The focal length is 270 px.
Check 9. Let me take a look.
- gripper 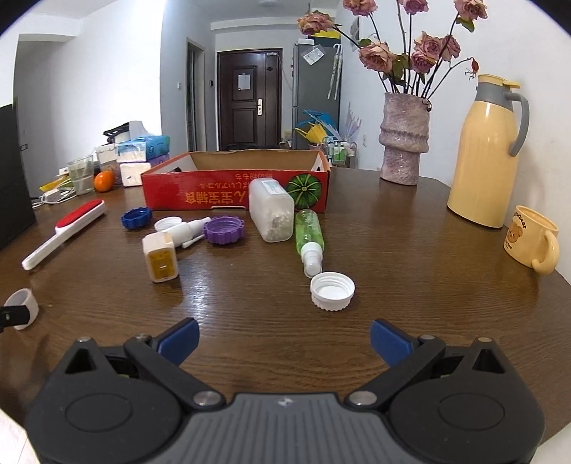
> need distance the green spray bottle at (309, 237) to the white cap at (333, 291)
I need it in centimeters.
8.2 cm
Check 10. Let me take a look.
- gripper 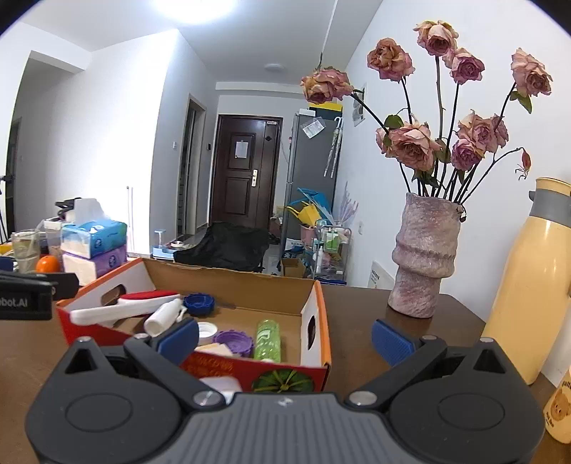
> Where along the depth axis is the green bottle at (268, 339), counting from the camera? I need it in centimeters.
32.8 cm
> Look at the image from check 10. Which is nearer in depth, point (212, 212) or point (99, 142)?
point (99, 142)
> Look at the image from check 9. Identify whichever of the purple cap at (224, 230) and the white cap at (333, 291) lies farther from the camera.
the purple cap
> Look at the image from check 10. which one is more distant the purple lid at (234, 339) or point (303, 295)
point (303, 295)
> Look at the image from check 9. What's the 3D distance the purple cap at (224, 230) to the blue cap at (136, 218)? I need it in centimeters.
16.2 cm
